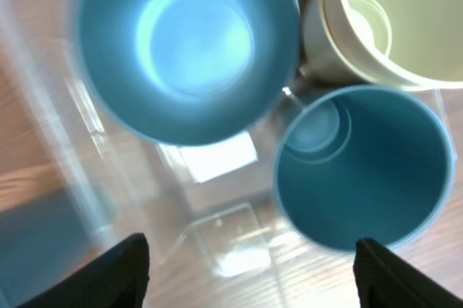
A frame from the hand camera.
Tell me how much farther the gripper must advance to line up with the container @ <183, 194>. Answer in a sentence.

Projected onto the approach axis, the distance from the fingertips to the container @ <183, 194> comes to 211 mm.

What is the blue cup @ <188, 34>'s position relative to the fingertips, in the tool frame? Answer in a sentence.

My fingers reach the blue cup @ <188, 34> once I move 63 mm left, 37 mm up and 232 mm forward.

Right or left: which way to slide the gripper toward the container @ <183, 194>? Answer in a sentence.

Measured against the claw, the container @ <183, 194> lies left.

